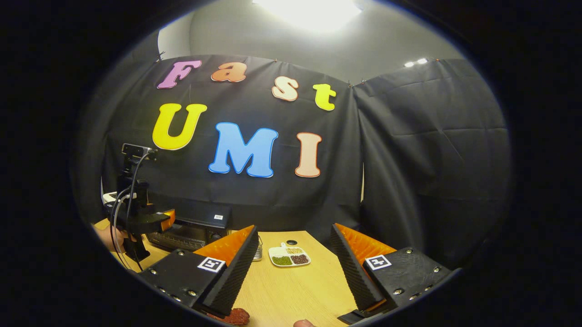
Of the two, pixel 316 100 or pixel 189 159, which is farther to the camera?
pixel 316 100

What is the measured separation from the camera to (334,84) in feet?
3.432

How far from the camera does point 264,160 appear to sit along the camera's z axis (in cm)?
76.6

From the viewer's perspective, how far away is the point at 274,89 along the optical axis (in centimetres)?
82.8

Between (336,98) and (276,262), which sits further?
(336,98)

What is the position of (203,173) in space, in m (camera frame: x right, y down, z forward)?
(-0.450, 0.039, 0.648)

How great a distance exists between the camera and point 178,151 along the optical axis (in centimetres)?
59.6

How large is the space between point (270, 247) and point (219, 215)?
280mm

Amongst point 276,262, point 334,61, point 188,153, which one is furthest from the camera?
point 334,61

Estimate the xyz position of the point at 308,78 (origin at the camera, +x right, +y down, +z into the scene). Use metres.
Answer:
(0.127, -0.790, 0.955)

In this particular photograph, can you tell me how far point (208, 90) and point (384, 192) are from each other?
51.83 inches

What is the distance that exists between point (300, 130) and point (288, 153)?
7.25 inches

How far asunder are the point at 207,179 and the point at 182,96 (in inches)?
23.81

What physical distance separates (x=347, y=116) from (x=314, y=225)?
89.7 centimetres

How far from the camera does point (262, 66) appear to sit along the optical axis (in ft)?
2.678

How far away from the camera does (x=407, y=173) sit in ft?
2.342

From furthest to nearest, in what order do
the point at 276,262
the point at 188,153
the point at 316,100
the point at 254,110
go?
the point at 316,100
the point at 254,110
the point at 188,153
the point at 276,262

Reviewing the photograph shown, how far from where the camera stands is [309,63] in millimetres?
1026

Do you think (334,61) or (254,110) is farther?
(334,61)

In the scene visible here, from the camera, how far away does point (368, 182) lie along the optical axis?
0.893 metres

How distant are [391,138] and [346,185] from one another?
1.597 feet

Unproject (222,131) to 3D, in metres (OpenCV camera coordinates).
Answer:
(-0.374, -0.210, 0.693)

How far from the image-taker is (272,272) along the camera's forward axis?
0.359 m
